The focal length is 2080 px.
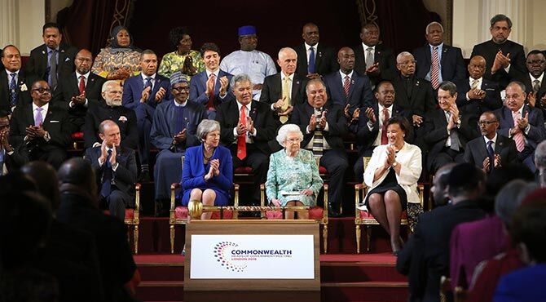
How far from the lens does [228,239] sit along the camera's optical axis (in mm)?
15297

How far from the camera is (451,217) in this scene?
395 inches

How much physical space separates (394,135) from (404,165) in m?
0.27

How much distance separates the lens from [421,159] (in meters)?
18.4

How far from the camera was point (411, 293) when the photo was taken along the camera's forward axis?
34.3 feet

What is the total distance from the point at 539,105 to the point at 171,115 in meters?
3.85

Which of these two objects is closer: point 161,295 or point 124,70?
point 161,295

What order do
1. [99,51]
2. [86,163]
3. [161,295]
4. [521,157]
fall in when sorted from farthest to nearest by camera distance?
1. [99,51]
2. [521,157]
3. [161,295]
4. [86,163]

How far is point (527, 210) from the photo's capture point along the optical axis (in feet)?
21.7

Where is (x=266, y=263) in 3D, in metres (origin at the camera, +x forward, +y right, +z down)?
(15.29, -0.04, 0.82)

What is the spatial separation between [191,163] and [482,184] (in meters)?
7.81

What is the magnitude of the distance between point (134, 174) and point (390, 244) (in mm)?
2348

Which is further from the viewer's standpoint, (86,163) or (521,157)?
(521,157)

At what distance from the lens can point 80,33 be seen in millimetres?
25112

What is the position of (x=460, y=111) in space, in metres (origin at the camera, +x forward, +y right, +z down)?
(19.93, 1.79, -0.38)

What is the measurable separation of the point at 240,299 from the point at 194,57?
7271mm

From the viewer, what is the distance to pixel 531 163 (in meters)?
18.3

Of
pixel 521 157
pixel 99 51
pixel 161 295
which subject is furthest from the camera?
pixel 99 51

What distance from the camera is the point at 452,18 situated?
81.1 ft

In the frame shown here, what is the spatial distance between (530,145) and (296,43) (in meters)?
7.89

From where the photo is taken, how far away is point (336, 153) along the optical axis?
19.2m

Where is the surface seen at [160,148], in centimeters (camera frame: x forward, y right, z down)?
(1913, -103, -3)

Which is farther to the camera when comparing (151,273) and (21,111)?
(21,111)
